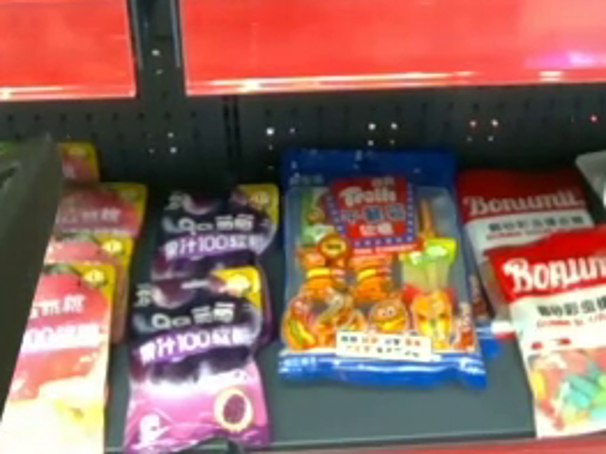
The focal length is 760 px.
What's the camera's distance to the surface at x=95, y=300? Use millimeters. Roughly 609 millimeters.
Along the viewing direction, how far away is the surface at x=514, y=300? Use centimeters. Approximately 61.6 centimeters.
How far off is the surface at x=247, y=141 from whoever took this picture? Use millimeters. 709 millimeters.
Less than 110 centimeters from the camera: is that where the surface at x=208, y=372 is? yes
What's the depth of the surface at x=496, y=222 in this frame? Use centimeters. The surface at x=496, y=222 sits about 68.6 centimeters away.
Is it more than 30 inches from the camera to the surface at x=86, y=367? no
